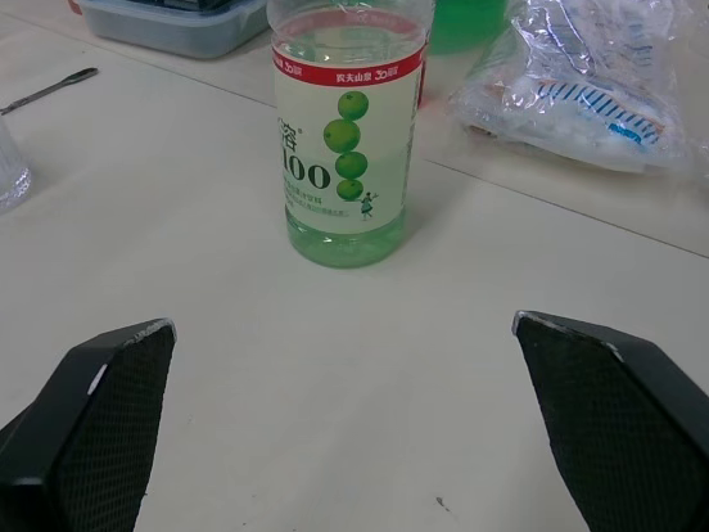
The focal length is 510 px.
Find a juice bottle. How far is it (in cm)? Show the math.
Position in the image: (348, 134)
Endpoints: (280, 129), (412, 129)
Size in pixels = 412 - 280 = 132 px
Actual size ≈ 5.8 cm
Depth = focal length × actual size / size in pixels = 510 × 5.8 / 132 = 22.4 cm
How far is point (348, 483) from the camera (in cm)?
18.3
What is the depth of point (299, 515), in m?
0.18
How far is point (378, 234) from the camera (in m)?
0.25
